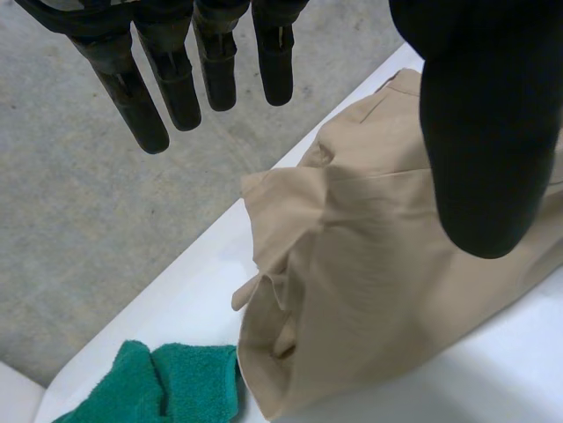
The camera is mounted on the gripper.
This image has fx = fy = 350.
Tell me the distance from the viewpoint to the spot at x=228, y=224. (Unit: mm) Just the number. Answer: 649
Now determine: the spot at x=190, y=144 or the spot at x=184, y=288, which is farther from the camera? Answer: spot at x=190, y=144
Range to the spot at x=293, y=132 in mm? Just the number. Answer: 770
